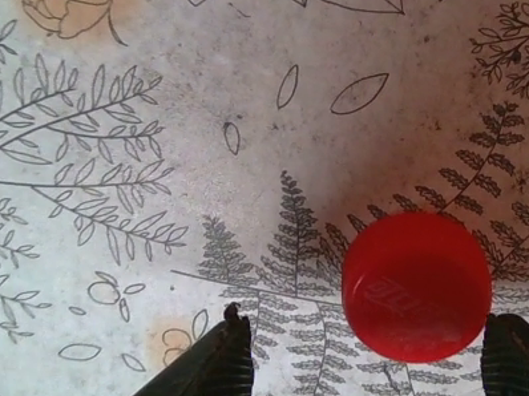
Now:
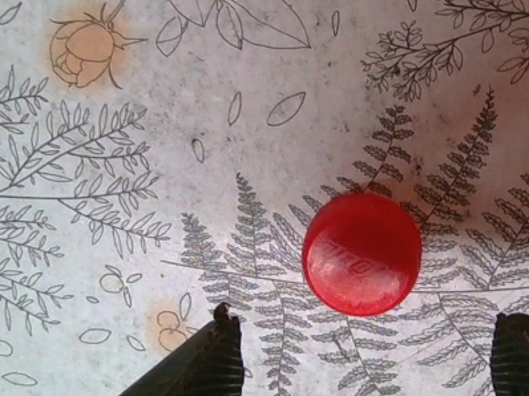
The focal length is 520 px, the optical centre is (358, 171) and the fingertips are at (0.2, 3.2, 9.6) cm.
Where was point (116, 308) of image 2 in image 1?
[109, 322]
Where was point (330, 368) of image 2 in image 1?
out of view
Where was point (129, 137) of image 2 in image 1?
[135, 113]
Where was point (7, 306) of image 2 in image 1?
out of view
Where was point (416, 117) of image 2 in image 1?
out of view
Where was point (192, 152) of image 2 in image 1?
[222, 139]
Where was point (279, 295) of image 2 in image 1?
[322, 319]
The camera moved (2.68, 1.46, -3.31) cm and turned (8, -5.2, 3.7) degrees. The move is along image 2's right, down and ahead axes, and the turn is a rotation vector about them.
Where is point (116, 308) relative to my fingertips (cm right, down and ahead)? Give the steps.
In image 1: (109, 322)
Lens distortion: small
With the camera's turn undone = (109, 322) rotated by (-8, 5.2, -3.7) degrees = (166, 412)
Disparity in y = 412 - 308 = 104 px
Pixels from centre = 412 - 171 = 241 px
Depth = (focal length * move down - pixels from centre * move ahead) / disparity = (520 * 1.46 - 241 * (-3.31)) / 104 = (759.2 - (-797.71)) / 104 = 1556.91 / 104 = 15.0 cm
Right of the camera = (x - centre x) * depth / focal length = (116 - 358) * 15.0 / 520 = -7.0 cm
Down from the camera = (y - centre y) * depth / focal length = (308 - 171) * 15.0 / 520 = 4.0 cm
Offset = (right, down, depth) - fingertips = (-7.0, 4.0, 15.0) - (0.2, 3.2, 9.6) = (-7.2, 0.8, 5.4) cm
Is that point where the fingertips would close? no
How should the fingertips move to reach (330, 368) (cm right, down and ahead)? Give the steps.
In image 1: out of view, so can't triangulate
Depth by eye ≈ 14.6 cm
Right of the camera = (x - centre x) * depth / focal length = (330 - 358) * 14.6 / 520 = -0.8 cm
Down from the camera = (y - centre y) * depth / focal length = (368 - 171) * 14.6 / 520 = 5.5 cm
Offset = (right, down, depth) - fingertips = (-0.8, 5.5, 14.6) - (0.2, 3.2, 9.6) = (-1.0, 2.3, 5.0) cm
Is that point where the fingertips would close? no
